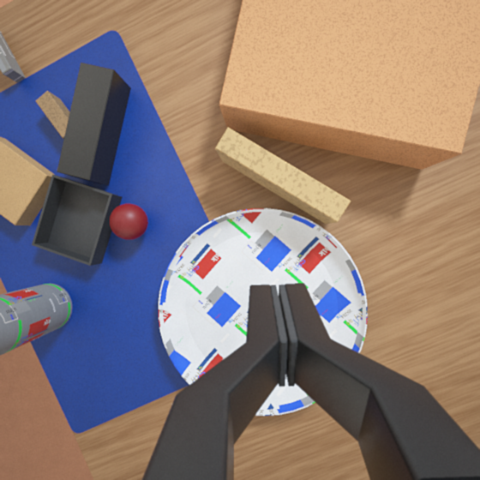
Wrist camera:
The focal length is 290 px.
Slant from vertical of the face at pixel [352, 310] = 57 deg
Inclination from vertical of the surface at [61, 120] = 89 deg
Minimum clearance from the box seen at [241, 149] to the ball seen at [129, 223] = 9.8cm
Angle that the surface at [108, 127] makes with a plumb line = 0 deg
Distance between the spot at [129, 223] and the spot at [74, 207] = 8.9cm
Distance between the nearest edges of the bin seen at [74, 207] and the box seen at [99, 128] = 0.4cm
